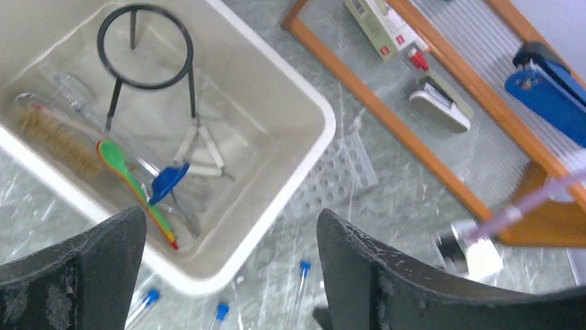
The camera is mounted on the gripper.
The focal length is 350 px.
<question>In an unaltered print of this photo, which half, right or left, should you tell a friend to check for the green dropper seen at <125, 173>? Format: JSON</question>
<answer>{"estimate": "left"}</answer>
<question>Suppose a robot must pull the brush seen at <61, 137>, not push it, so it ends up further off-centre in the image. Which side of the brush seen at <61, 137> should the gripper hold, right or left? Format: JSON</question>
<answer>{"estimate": "left"}</answer>
